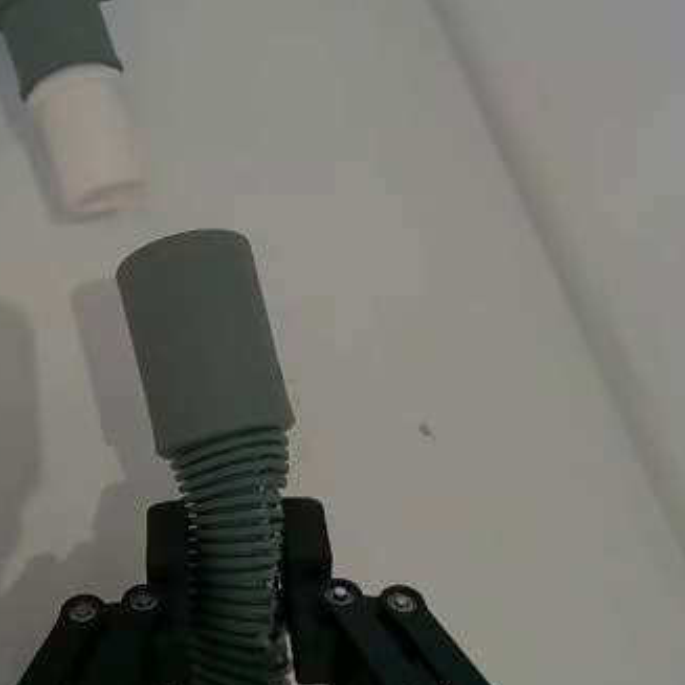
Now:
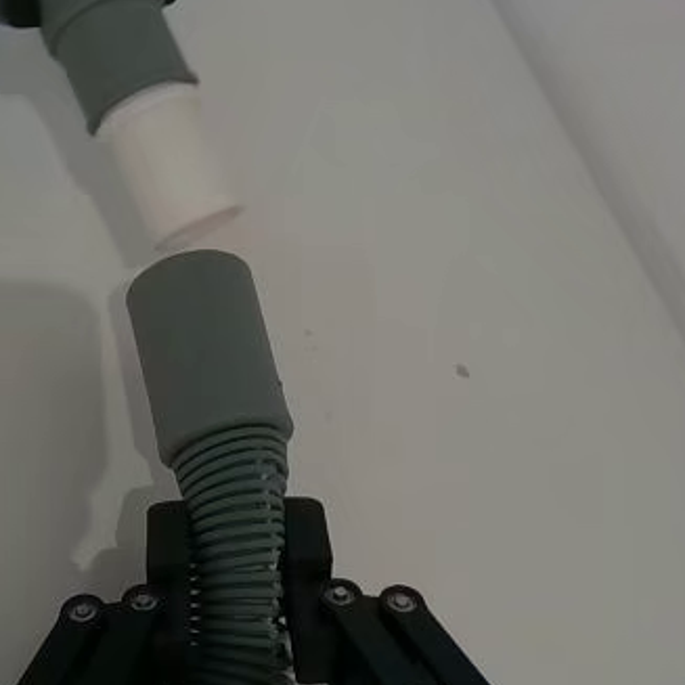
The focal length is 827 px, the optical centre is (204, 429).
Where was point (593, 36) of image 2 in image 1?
[565, 133]
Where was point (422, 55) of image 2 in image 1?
[410, 132]
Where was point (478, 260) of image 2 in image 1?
[447, 328]
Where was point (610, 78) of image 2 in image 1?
[577, 172]
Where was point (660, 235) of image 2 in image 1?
[611, 321]
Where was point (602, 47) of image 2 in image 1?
[572, 143]
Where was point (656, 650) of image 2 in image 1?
out of view
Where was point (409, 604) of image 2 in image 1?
on the gripper
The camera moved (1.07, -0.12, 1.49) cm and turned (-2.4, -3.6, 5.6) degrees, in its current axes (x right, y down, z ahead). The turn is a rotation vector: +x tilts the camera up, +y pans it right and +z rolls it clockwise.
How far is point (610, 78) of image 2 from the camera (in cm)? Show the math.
In image 1: (577, 172)
Lens distortion: small
With the camera's turn undone = (577, 172) rotated by (2.4, 3.6, -5.6) degrees = (617, 85)
Shift in x = 617 − 610 = 7 px, too small to triangulate
Depth ≈ 43.1 cm
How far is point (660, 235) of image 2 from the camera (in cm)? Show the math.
In image 1: (611, 321)
Lens distortion: small
With the camera's turn undone = (611, 321) rotated by (2.4, 3.6, -5.6) degrees = (666, 238)
Shift in x = 666 − 660 = 6 px, too small to triangulate
Depth ≈ 42.2 cm
